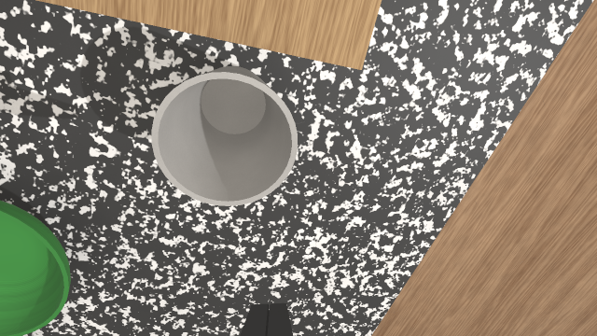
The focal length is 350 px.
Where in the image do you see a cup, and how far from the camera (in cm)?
(225,137), 24.0 cm

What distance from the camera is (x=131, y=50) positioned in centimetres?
21.9

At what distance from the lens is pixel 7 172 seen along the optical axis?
0.243 meters

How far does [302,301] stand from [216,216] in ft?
0.406

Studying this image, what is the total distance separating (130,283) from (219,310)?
0.269ft

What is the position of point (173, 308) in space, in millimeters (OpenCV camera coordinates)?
(-113, 127, 315)

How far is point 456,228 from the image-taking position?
49.92 inches

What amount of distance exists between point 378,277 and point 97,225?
0.245 m

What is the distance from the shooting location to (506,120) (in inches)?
10.74

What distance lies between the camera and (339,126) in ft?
0.847

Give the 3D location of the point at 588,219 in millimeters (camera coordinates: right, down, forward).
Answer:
(1099, 196, 1328)

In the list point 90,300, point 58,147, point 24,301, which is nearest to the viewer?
point 58,147

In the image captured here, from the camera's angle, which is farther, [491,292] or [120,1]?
[491,292]

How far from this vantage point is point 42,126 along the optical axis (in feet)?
0.764

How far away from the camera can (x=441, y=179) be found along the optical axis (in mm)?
289

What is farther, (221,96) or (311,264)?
(311,264)

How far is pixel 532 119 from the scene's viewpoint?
1.109m

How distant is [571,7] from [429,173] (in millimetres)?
147
